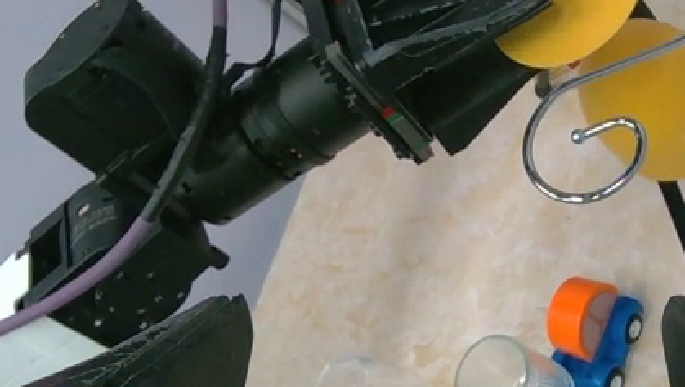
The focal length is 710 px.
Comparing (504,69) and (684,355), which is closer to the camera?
(684,355)

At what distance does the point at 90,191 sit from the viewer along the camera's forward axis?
39.2cm

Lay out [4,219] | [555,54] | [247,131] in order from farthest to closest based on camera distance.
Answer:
1. [4,219]
2. [247,131]
3. [555,54]

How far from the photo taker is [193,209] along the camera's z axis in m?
0.372

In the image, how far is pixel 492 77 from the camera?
32.2cm

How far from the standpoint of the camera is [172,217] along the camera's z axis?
0.365m

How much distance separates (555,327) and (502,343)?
0.047 metres

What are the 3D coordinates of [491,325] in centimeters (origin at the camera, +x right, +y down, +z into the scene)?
(14.6, 12.9, 67.4)

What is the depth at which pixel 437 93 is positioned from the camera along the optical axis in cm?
33.2

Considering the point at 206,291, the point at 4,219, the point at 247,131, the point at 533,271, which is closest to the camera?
the point at 247,131

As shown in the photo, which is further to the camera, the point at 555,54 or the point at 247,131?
the point at 247,131

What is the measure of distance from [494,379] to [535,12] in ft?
1.054

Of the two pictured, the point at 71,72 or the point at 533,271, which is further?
the point at 533,271

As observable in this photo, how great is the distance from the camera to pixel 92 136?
13.60 inches

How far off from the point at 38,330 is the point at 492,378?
1.024 ft

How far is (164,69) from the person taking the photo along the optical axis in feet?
1.088

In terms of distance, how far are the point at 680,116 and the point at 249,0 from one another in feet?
2.584

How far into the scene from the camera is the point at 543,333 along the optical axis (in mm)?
624

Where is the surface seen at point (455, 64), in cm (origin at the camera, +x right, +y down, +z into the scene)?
(5.3, -6.0, 32.7)

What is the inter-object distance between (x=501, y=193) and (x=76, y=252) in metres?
0.478

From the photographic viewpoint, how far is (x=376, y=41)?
31.6cm

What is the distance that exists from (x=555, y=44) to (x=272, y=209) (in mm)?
793

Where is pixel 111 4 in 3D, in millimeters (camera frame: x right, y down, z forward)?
(-99, -83, 334)
